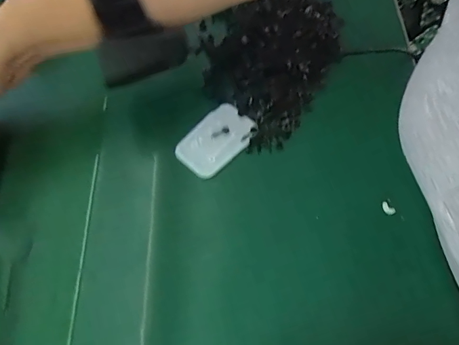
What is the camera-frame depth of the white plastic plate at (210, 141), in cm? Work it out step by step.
Edges: (191, 171), (246, 116)
Real span parallel to the image plane ≈ 6.9 cm
Span in pixels = √((246 - 191)² + (171 - 116)²) = 78 px
Focal length ≈ 400 px
Depth = focal length × real span / span in pixels = 400 × 6.9 / 78 = 35.4 cm
